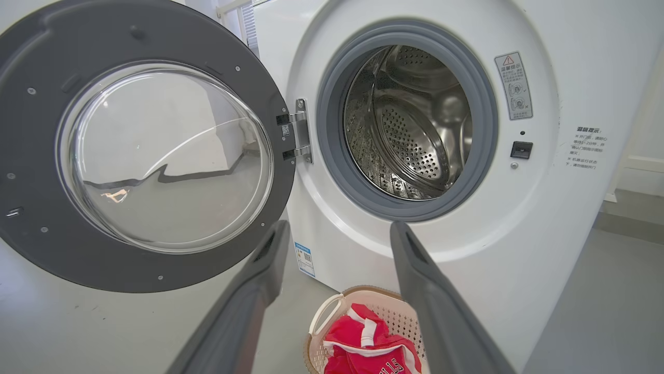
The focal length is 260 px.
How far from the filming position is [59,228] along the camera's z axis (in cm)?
38.1

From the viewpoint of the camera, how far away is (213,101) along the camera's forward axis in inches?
17.21

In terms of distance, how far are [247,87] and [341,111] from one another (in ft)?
0.664

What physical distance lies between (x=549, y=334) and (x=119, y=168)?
96.0cm

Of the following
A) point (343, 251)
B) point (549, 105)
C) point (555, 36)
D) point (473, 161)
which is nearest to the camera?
point (555, 36)

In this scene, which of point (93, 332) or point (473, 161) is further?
point (93, 332)

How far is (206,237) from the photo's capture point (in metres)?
0.513

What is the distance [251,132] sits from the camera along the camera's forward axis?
0.500 meters

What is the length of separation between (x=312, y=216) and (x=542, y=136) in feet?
1.627

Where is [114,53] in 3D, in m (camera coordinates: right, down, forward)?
(-0.314, -0.225, 0.359)

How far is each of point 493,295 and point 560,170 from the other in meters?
0.236

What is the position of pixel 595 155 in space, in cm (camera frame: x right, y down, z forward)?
(30.9, -6.1, 28.3)

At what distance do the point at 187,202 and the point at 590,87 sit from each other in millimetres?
597

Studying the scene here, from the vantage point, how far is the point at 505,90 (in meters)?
0.329

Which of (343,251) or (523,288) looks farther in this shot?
(343,251)

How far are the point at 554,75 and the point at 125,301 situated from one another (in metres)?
1.188

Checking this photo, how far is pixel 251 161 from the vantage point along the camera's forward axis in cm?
52.0

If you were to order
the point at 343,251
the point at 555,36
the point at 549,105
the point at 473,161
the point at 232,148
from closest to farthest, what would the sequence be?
the point at 555,36 < the point at 549,105 < the point at 473,161 < the point at 232,148 < the point at 343,251

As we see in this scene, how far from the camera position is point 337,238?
646mm

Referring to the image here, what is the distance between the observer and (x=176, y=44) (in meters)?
0.396

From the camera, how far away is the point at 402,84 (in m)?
0.768

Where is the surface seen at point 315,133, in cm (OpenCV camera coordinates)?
(-3.4, -16.8, 57.7)

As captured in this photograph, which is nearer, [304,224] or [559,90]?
[559,90]
